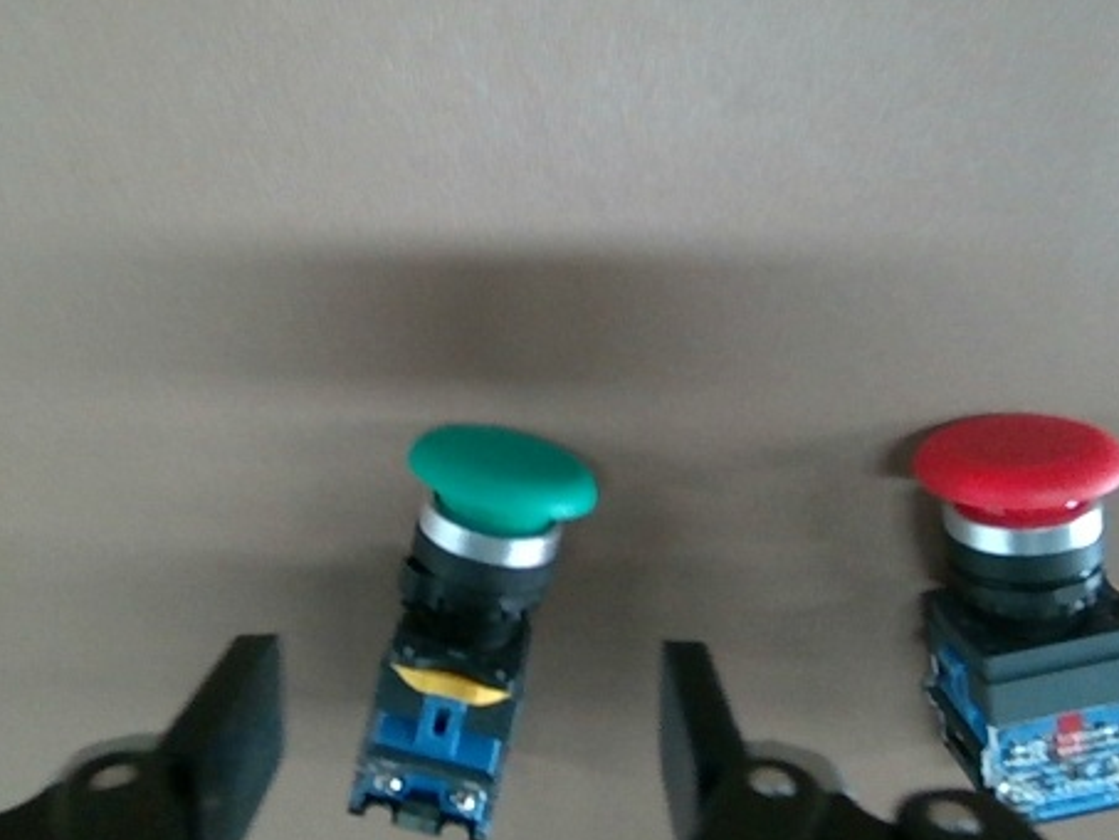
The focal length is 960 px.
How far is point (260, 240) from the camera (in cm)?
20.6
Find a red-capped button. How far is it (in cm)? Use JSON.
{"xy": [1014, 470], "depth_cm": 18.5}
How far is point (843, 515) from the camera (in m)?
0.21
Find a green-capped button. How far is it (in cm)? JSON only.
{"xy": [502, 483], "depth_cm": 19.2}
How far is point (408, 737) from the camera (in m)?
0.19
